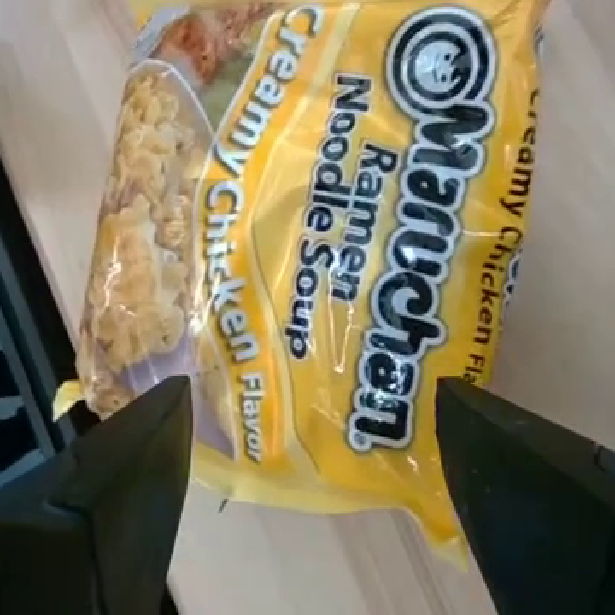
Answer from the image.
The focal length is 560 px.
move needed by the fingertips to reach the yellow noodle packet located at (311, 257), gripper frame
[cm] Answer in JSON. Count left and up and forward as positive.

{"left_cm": 0.1, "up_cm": 2.1, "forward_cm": 3.1}

